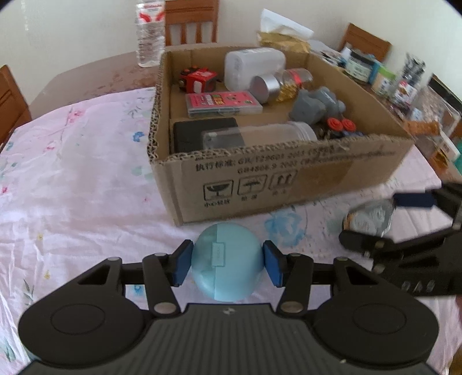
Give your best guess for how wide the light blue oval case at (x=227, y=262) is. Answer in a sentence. That'd be about 4.7 cm.
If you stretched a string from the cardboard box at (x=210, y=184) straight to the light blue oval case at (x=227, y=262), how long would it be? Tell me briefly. Best guess: 5.0 cm.
